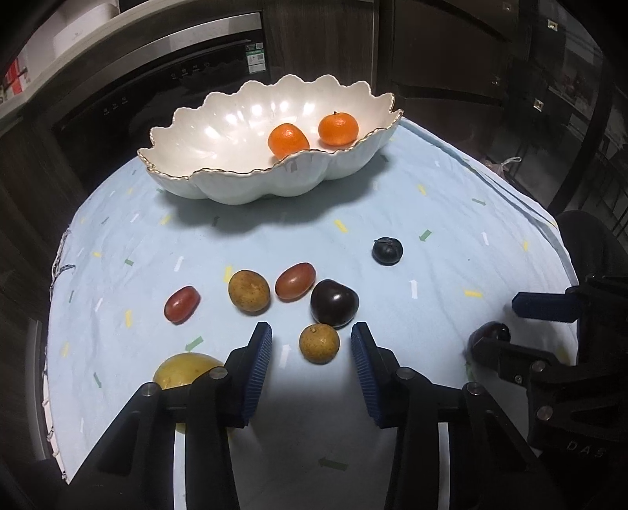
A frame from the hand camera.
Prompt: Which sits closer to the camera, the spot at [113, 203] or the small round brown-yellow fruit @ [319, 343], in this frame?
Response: the small round brown-yellow fruit @ [319, 343]

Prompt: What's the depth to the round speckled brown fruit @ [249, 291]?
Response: 5.5 inches

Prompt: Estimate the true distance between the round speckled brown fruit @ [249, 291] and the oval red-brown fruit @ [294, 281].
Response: 1.2 inches

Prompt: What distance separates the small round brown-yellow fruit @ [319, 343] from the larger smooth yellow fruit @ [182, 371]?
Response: 2.8 inches

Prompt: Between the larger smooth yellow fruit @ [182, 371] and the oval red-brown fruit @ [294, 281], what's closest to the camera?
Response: the larger smooth yellow fruit

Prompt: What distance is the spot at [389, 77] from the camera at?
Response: 20.6 inches

